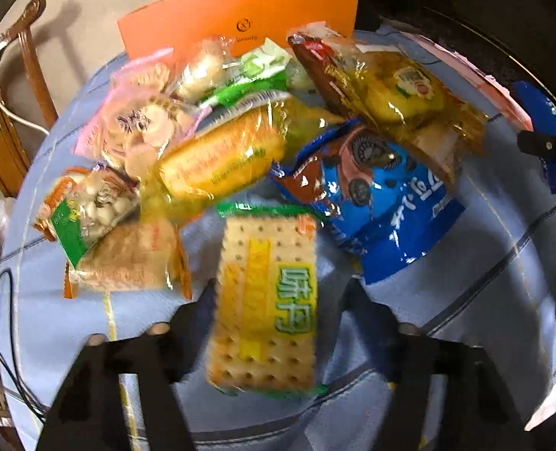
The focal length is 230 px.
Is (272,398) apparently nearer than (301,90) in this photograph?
Yes

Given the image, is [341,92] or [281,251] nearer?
[281,251]

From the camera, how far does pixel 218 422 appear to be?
7.3 cm

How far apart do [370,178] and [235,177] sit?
2.59 inches

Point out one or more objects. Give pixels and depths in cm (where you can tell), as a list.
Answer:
- pink biscuit bag (135, 123): 13.0 cm
- blue tablecloth (476, 298): 9.3 cm
- orange box (241, 17)
- smaller blue cookie bag (370, 199): 10.3 cm
- cracker pack (266, 305): 8.9 cm
- yellow cake pack (222, 161): 11.0 cm

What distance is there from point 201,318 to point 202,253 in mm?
43

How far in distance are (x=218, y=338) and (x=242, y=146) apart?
0.290 feet

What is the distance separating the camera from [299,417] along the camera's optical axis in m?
0.07

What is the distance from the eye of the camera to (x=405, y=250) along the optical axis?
10.3 cm

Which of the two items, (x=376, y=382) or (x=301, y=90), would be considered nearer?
(x=376, y=382)

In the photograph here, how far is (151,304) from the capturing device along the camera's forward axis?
0.10m

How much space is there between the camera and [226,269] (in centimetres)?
9.9

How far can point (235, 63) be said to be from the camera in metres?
0.17

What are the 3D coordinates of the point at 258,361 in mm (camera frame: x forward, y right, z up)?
(78, -8, -51)

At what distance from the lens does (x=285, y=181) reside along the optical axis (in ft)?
0.36

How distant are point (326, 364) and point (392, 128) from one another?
0.497 feet

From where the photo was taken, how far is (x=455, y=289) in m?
0.10

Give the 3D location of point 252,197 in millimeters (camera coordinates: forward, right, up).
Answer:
(129, -14, 16)
